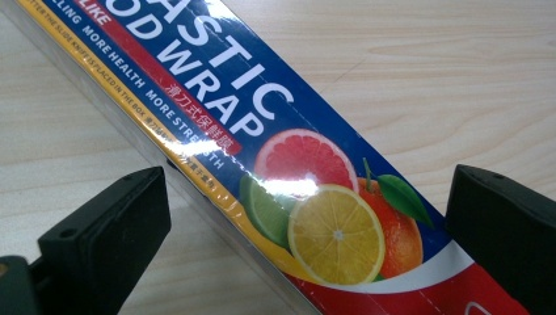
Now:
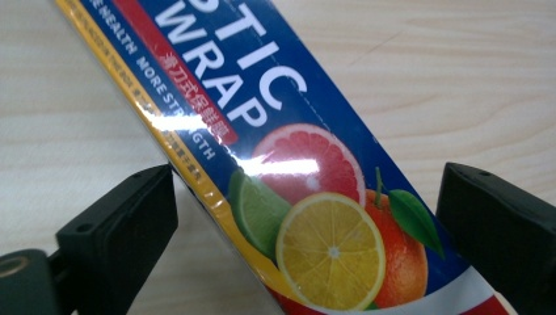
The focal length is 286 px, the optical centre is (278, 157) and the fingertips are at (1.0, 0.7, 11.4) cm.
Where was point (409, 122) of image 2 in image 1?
[380, 142]
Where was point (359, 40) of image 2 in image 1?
[326, 70]
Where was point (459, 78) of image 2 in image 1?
[422, 98]
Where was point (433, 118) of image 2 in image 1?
[402, 137]
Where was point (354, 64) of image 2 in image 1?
[323, 93]
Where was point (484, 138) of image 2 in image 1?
[452, 151]
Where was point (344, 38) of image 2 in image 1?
[311, 70]
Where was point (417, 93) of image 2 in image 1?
[385, 115]
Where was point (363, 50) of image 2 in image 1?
[331, 79]
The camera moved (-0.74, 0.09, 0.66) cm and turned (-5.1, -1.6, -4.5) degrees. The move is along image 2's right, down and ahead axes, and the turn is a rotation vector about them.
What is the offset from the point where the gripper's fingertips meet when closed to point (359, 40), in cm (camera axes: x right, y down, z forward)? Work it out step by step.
Match in image 1: (326, 70)
Lens distortion: small, but there's too little parallax to triangulate reliably
Depth ~ 15.7 cm
Right of the camera = (x - centre x) * depth / focal length = (359 - 278) * 15.7 / 286 = 4.4 cm
Down from the camera = (y - centre y) * depth / focal length = (40 - 157) * 15.7 / 286 = -6.4 cm
From the fingertips = (right, down, depth) - fingertips = (4.4, -6.4, 15.7) - (1.0, 0.7, 11.4) = (3.4, -7.1, 4.3) cm
Between the fingers? no
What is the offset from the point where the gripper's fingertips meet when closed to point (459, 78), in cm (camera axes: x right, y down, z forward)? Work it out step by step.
Match in image 1: (422, 98)
Lens distortion: small
Without the rotation = (422, 98) rotated by (5.1, 1.6, 4.5) degrees = (441, 82)
Disparity in x = 441 - 459 = -18 px
Pixels from centre = 441 - 278 = 163 px
Depth = (focal length * move right - pixels from centre * move ahead) / disparity = (286 * (-0.74) - 163 * 0.66) / (-18) = (-211.64 - 107.58) / (-18) = -319.22 / (-18) = 17.7 cm
Right of the camera ~ 11.3 cm
Down from the camera ~ -5.0 cm
From the fingertips = (right, down, depth) - fingertips = (11.3, -5.0, 17.7) - (1.0, 0.7, 11.4) = (10.3, -5.7, 6.3) cm
Between the fingers? no
